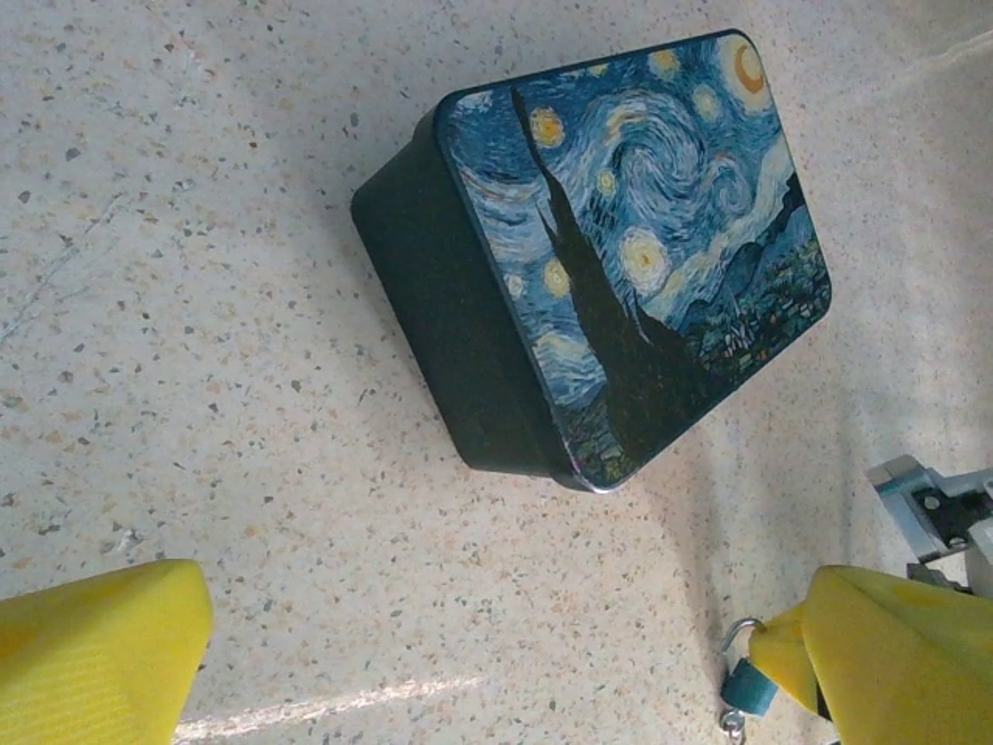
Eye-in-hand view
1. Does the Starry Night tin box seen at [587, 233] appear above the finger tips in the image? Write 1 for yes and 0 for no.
1
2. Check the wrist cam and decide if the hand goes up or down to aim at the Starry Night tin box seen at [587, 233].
up
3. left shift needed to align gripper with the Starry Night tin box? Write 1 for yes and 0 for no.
0
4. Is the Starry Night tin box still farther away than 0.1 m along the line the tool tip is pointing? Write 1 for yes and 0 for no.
1
